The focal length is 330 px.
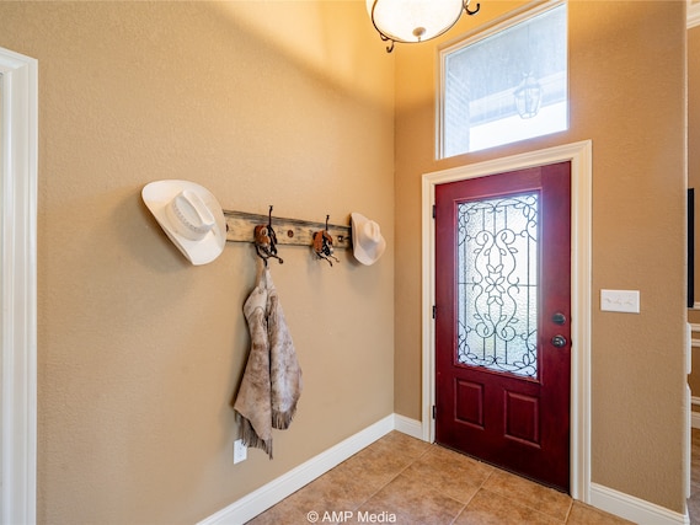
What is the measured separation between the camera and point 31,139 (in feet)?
3.65

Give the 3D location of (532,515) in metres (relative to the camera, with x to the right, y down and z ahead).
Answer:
(0.97, 1.35, 1.74)

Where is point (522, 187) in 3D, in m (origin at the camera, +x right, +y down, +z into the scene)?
(1.09, -0.47, 2.06)

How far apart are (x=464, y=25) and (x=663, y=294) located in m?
2.12

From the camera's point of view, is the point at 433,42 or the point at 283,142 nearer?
the point at 283,142

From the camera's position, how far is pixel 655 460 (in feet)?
5.43

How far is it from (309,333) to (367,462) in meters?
1.02

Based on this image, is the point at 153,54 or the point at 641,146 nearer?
the point at 153,54

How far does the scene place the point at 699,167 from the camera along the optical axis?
2625 mm

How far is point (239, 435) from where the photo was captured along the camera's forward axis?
1680mm

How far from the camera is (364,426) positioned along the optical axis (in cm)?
243

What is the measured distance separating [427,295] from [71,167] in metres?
2.16

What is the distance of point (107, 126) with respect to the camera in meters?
1.28

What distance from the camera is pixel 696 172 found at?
2.63 metres

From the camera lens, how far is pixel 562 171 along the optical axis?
1923mm

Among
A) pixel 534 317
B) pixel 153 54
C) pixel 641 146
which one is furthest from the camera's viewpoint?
pixel 534 317

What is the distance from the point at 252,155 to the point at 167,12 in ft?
2.21

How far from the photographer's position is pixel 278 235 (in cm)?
183

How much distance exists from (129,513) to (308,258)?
4.61ft

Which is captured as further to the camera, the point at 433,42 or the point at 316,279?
the point at 433,42

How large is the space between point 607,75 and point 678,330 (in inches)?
55.2

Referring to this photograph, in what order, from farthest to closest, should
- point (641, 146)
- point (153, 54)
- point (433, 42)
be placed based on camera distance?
1. point (433, 42)
2. point (641, 146)
3. point (153, 54)

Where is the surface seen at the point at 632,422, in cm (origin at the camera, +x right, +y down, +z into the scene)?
(150, 85, 172)
